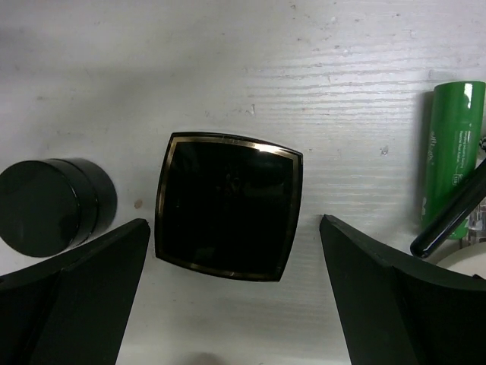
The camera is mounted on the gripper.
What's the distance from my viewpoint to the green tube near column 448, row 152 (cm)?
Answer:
around 12.9 centimetres
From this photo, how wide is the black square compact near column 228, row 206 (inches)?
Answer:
around 2.7 inches
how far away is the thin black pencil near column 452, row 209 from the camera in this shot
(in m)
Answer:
around 0.121 metres
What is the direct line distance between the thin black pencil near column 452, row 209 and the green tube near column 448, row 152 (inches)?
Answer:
around 1.0 inches
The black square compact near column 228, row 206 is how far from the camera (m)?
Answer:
around 0.139 metres
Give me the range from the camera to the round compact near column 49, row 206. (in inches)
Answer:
around 5.2 inches
